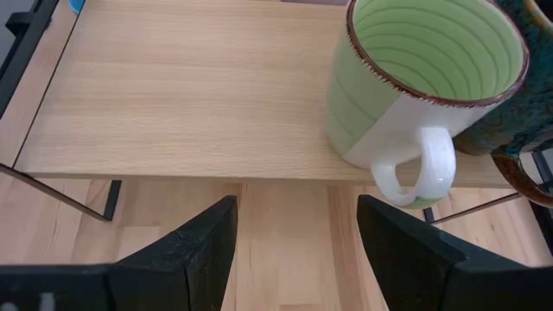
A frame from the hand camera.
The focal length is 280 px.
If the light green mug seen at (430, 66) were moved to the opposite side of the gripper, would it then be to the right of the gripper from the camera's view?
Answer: no
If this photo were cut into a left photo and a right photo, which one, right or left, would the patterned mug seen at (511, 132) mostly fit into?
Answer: right
